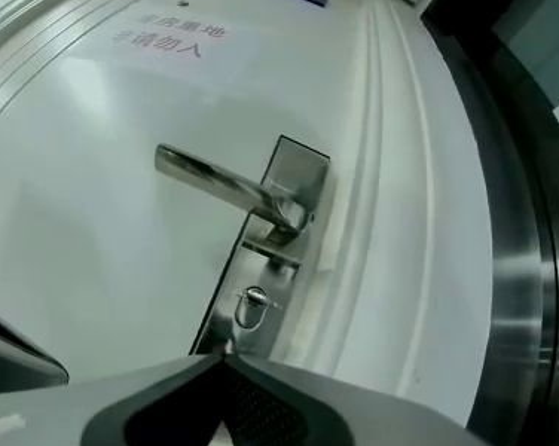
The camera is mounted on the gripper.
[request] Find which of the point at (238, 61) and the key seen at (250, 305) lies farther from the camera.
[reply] point at (238, 61)
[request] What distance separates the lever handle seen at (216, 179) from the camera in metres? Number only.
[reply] 0.160
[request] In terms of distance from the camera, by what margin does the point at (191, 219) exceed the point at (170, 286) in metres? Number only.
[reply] 0.028
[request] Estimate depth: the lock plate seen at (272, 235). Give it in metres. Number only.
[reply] 0.205
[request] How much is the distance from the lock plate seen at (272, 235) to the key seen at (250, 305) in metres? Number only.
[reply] 0.066
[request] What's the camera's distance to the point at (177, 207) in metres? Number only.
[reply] 0.211
